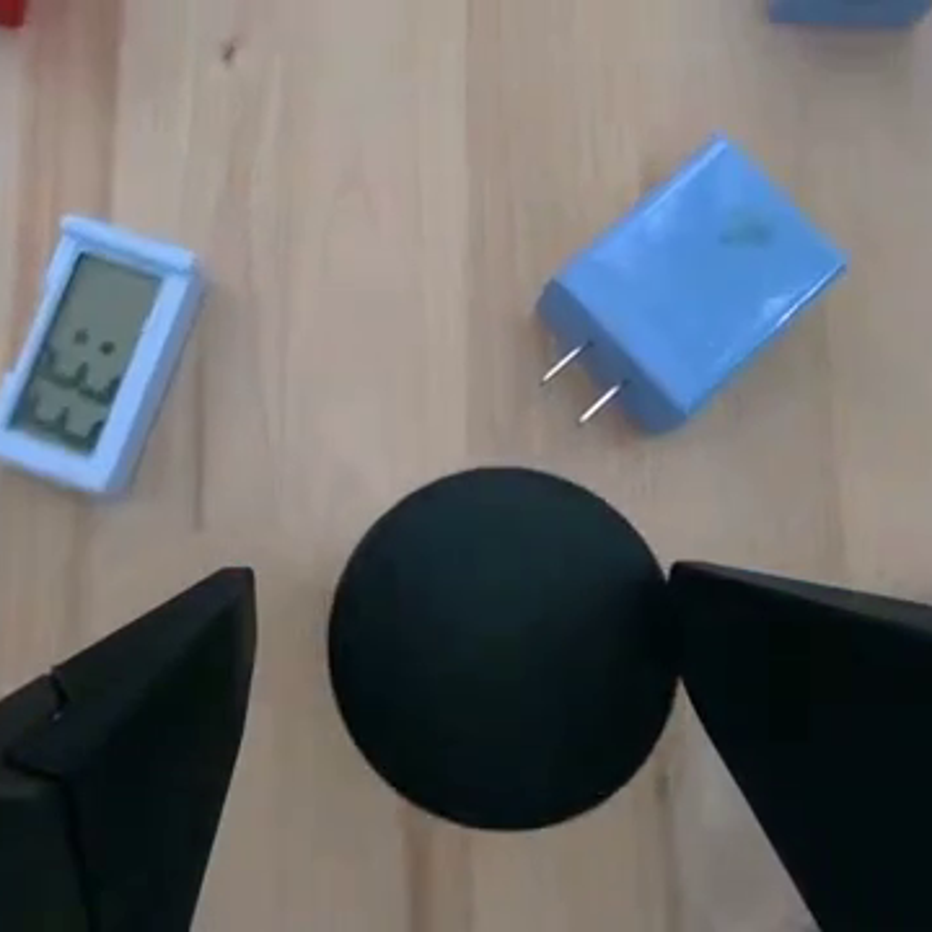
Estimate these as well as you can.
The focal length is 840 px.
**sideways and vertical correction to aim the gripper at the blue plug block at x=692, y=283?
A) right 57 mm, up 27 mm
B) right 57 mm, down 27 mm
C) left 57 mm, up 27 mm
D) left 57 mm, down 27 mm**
A)

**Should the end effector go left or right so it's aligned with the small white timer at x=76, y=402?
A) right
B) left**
B)

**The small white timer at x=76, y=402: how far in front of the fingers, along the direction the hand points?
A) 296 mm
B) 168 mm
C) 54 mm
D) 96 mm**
D)

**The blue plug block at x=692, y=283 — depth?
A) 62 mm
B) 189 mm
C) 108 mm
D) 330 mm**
B)

